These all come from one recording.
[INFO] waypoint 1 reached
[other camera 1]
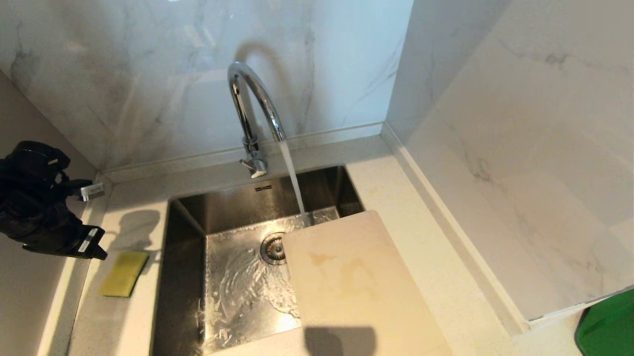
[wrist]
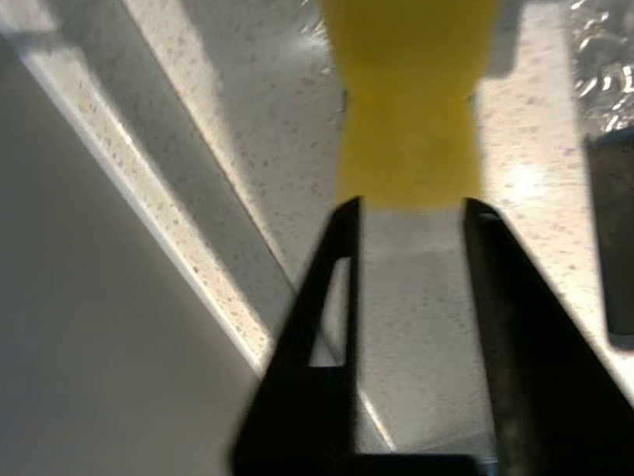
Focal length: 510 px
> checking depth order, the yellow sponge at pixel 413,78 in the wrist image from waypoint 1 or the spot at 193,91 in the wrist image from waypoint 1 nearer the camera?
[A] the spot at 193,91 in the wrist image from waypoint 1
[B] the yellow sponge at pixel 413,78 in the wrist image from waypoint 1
[B]
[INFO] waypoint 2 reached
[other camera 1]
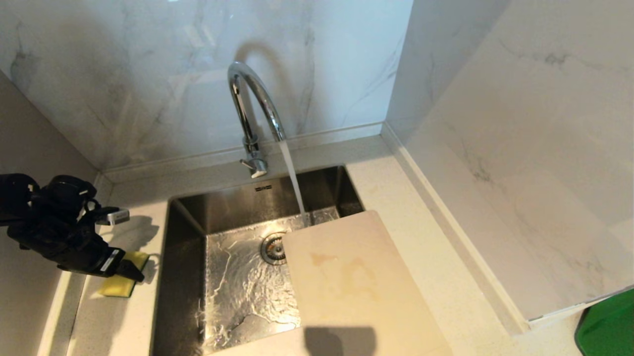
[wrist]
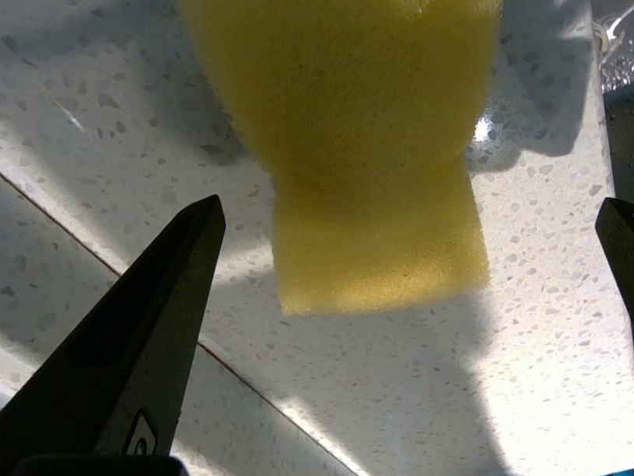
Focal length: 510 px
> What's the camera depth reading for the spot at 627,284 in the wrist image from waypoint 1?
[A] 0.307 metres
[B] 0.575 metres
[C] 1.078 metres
[A]
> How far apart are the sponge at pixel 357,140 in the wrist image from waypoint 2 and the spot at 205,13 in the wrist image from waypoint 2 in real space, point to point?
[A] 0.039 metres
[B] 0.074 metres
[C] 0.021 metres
[A]
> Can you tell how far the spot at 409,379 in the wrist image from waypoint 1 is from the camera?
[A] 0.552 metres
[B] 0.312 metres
[B]
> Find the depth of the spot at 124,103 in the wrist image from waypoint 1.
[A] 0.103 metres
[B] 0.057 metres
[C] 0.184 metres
[C]
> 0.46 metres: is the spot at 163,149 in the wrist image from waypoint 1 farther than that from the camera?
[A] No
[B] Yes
[A]
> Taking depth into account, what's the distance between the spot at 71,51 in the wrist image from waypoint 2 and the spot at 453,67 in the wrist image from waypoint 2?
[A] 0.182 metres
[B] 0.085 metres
[B]
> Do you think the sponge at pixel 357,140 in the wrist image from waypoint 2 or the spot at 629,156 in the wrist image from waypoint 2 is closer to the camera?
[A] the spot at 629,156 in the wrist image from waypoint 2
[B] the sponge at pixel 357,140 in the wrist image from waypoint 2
[B]
